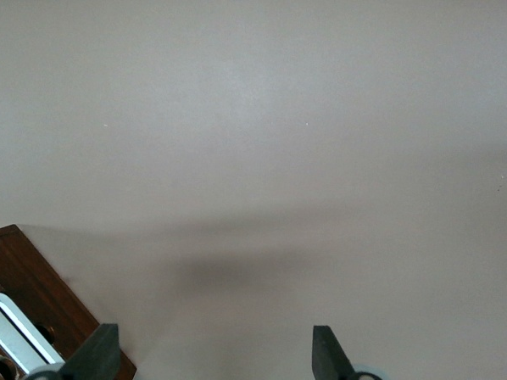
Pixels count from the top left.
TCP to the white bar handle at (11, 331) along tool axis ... 25.3 centimetres
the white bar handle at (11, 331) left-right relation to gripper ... left
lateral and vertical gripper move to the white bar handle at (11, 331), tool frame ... left by 29.0 centimetres; down by 15.6 centimetres
